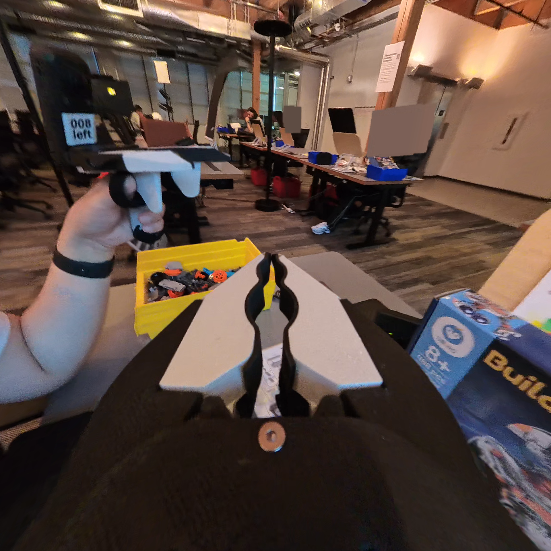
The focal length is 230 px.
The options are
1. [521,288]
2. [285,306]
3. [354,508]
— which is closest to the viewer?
[354,508]

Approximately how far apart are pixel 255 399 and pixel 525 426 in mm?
312

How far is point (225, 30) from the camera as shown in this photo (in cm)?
498.6

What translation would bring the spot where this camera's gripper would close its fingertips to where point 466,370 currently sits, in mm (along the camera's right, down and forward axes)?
(208, 115, 96)

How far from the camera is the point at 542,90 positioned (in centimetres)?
465.5

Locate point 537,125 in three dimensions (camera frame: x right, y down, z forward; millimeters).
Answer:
(5451, -3108, 4801)

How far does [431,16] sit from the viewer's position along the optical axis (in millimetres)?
4357

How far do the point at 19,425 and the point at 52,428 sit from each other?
6.88 inches

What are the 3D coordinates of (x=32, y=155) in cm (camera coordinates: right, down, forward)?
(-331.9, -163.5, 315.5)

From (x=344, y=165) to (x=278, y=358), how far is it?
8.330 ft

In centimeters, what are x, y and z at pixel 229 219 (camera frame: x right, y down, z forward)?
(-59.0, -71.5, 297.8)

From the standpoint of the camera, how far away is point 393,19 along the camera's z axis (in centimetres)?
448.7

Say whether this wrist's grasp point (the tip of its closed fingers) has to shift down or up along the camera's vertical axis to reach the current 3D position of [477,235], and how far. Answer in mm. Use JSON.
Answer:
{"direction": "up", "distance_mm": 515}

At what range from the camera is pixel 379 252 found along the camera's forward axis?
247.0 cm

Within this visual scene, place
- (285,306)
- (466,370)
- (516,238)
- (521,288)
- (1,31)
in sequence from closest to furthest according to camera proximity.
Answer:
(285,306), (466,370), (521,288), (1,31), (516,238)

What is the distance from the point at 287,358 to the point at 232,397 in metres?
0.02

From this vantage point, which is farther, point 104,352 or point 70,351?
point 104,352

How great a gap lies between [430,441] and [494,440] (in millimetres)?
294

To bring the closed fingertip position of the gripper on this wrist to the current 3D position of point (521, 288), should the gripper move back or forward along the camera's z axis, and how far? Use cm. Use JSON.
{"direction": "forward", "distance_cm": 13.4}

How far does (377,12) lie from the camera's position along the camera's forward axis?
4665mm

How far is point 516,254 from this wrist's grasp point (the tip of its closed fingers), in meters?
0.34

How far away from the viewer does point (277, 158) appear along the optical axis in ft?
11.35

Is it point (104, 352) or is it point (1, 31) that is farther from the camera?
point (1, 31)

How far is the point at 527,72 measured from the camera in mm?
4790

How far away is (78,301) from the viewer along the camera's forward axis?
0.32 meters

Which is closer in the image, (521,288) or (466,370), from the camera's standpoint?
(466,370)

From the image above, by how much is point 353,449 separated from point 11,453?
0.46 meters
